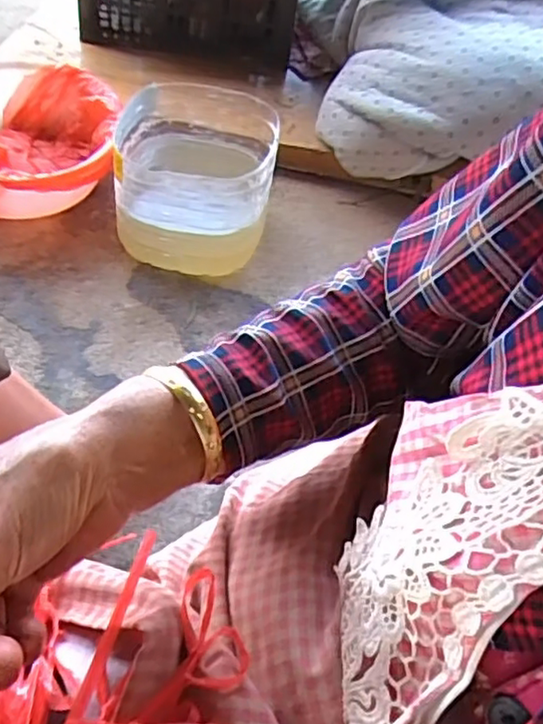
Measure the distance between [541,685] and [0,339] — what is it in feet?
2.761

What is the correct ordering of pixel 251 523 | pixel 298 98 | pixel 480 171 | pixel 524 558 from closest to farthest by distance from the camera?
pixel 524 558, pixel 480 171, pixel 251 523, pixel 298 98

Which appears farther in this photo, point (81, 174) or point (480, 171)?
point (81, 174)

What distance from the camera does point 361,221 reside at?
3.921ft

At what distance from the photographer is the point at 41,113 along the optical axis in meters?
1.182

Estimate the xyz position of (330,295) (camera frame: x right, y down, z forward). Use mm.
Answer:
(33, -38, 362)

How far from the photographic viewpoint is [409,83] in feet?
3.602

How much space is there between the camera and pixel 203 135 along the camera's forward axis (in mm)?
1124

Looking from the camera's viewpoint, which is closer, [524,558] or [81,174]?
[524,558]

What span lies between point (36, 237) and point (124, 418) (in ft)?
2.928

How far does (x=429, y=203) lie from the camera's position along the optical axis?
0.361m

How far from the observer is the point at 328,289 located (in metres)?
0.368

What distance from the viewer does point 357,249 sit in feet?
3.778

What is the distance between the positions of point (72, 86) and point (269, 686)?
1130 mm

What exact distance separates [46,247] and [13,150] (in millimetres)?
240

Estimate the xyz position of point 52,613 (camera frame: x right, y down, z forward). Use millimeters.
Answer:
(-120, 137, 340)

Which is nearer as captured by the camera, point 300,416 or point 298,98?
point 300,416

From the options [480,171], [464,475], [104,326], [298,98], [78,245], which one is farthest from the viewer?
[298,98]

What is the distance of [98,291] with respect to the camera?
100.5 centimetres

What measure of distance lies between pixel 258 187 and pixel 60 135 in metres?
0.509

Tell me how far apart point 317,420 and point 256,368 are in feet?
0.162

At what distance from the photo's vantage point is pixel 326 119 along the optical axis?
1.185 metres

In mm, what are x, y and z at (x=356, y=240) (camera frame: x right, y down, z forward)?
(152, -222, 1162)
